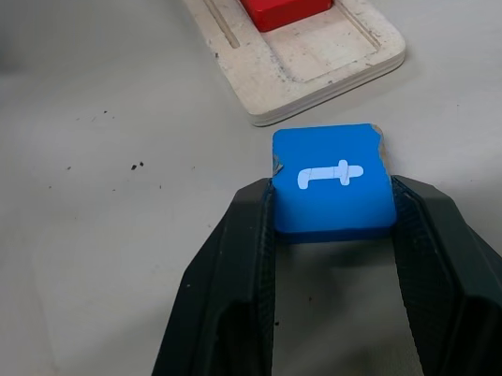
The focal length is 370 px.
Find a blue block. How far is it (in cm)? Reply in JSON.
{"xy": [333, 194], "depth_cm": 9.1}
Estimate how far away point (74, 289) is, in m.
0.095
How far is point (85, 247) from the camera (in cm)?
10.1
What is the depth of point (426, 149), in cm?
11.2
